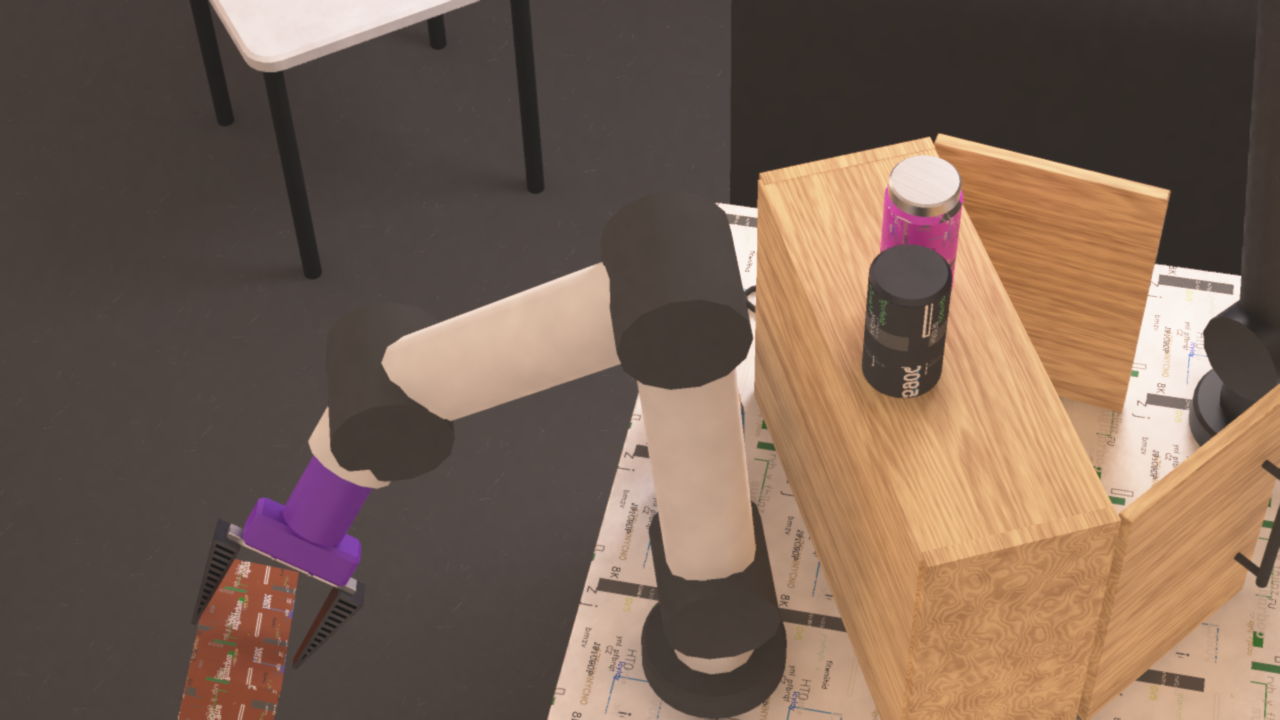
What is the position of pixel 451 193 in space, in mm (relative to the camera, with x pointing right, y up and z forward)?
(-298, 263, 3677)

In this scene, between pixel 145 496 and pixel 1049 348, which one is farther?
pixel 145 496

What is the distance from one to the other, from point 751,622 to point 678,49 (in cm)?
204.7

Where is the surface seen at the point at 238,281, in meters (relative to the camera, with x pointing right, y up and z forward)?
(-0.616, 0.121, 3.569)

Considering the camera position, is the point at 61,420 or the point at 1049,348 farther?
the point at 61,420

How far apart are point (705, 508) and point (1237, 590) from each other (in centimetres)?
56.8

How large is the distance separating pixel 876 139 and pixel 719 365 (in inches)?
42.51

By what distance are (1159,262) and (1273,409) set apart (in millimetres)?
910

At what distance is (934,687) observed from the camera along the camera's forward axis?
6.369 ft

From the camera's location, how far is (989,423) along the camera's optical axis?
188.7 cm

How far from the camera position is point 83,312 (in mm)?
3537

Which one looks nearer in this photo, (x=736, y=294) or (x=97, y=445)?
(x=736, y=294)

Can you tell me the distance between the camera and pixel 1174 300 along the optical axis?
2365 mm

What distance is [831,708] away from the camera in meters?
2.069

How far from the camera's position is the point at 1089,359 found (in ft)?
7.315

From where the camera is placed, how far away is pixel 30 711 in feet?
10.126

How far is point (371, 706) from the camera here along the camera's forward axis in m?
3.078
